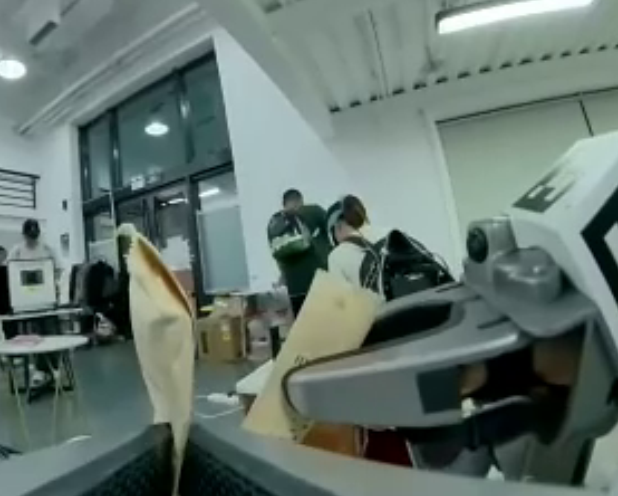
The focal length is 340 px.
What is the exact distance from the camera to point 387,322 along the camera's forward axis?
193mm

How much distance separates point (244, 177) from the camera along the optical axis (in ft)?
13.843

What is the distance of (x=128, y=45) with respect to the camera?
429.7 centimetres

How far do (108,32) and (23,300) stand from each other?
193.74 inches

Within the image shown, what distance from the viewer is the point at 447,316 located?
19.1 cm

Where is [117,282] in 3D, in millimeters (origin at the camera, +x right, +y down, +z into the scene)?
(-3044, 571, 4814)

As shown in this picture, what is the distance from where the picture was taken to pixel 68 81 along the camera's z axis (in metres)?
4.762

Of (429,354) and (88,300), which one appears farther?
(88,300)

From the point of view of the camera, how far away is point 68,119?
5.112m

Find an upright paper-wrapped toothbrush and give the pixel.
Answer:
(159, 342)

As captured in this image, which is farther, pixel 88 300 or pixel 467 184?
pixel 88 300

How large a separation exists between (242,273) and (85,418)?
117.48 inches

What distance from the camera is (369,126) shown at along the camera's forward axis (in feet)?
12.829

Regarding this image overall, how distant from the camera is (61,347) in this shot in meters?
1.084

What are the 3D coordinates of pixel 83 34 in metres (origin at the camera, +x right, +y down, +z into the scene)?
(-3.401, -3.732, 4.221)

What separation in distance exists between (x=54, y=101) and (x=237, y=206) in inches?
161.65

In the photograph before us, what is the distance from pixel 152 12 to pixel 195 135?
7.096ft

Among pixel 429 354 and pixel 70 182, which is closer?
pixel 429 354
